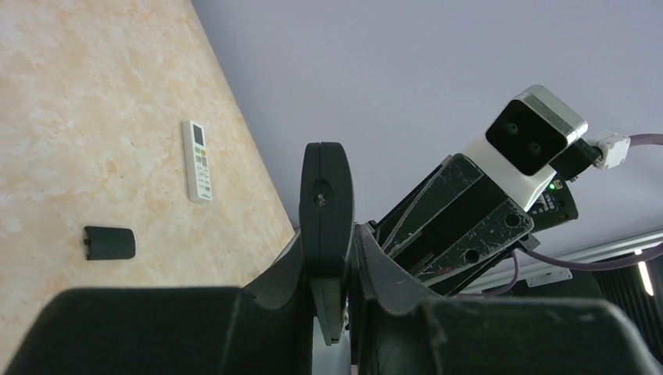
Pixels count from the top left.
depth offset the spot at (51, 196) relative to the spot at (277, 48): -48.6 centimetres
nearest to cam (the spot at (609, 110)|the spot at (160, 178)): the spot at (160, 178)
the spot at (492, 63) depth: 75.4 centimetres
